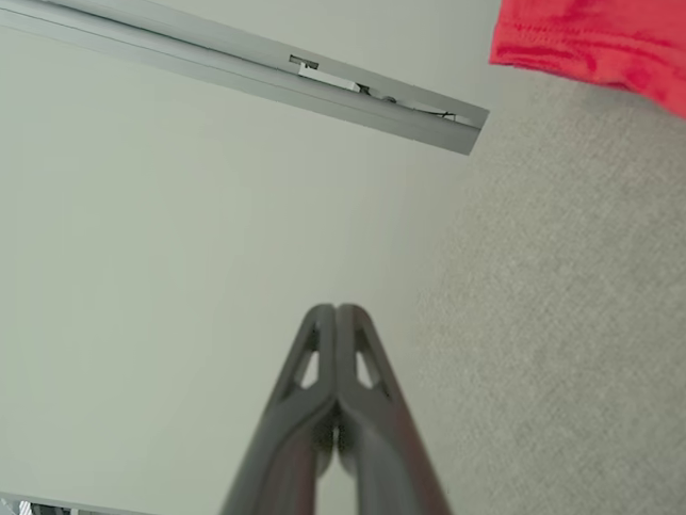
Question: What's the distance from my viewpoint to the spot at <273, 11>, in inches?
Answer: ~24.4in

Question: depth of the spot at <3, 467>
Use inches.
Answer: ~40.9in

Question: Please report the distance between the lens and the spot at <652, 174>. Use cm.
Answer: ~19.1cm

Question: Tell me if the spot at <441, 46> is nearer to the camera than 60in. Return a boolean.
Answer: true

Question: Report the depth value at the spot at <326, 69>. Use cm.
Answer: ~65.5cm

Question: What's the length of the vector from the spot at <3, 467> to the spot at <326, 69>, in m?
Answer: ~1.025m

